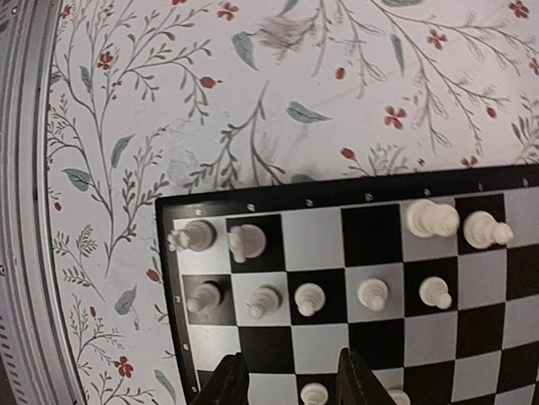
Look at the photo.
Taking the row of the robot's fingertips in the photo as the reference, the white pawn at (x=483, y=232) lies above it.
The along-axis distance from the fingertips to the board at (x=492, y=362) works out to 4 cm.
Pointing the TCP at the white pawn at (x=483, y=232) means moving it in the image up.
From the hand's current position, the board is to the right.
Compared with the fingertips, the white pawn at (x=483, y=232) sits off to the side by 10 cm right.
